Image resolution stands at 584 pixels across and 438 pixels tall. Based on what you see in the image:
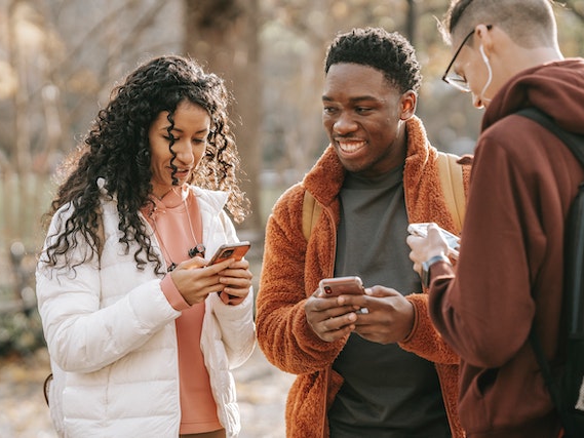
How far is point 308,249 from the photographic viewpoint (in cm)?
293

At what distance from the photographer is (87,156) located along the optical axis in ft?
9.95

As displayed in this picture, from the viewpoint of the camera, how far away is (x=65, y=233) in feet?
8.90

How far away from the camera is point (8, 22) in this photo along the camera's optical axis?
1158cm

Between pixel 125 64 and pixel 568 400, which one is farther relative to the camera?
pixel 125 64

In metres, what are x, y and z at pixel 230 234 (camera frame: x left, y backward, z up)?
(0.24, -3.17, -0.06)

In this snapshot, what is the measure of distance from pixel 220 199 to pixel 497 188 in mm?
1410

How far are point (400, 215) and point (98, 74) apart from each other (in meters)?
13.6

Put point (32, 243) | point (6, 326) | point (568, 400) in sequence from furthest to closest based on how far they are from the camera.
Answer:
point (32, 243) → point (6, 326) → point (568, 400)

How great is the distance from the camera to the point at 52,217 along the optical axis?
2.89 m

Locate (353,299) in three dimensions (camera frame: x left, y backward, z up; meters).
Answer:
(-0.19, -2.52, -0.25)

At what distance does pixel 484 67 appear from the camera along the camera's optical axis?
2247 millimetres

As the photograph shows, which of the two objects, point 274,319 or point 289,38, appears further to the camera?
point 289,38

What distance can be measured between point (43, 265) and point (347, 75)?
1.26 m

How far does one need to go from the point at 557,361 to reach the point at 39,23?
1171 centimetres

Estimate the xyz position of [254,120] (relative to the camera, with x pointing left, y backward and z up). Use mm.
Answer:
(532, -11245, 1381)

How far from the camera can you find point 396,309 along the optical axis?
8.35ft

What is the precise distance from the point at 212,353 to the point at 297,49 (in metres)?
18.3

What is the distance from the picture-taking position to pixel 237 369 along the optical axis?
28.8ft

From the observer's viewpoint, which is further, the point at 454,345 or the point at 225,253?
the point at 225,253

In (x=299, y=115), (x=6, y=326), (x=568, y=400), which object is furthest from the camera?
(x=299, y=115)

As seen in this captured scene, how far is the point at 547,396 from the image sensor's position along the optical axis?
78.7 inches

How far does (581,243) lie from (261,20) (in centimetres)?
1290
